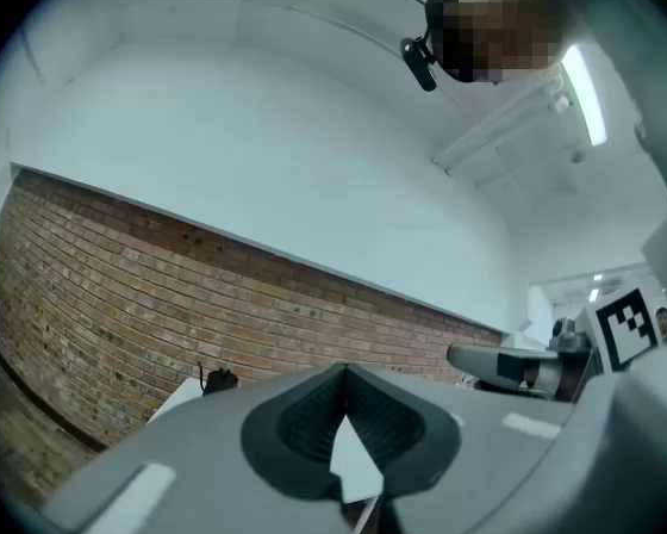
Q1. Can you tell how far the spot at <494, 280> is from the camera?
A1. Approx. 60.0 inches.

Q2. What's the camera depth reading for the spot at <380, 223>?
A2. Approx. 39.8 inches.

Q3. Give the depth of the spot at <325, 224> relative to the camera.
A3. Approx. 34.4 inches.

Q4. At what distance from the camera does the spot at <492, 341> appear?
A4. Approx. 61.5 inches.

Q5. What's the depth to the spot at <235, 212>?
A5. Approx. 28.5 inches.

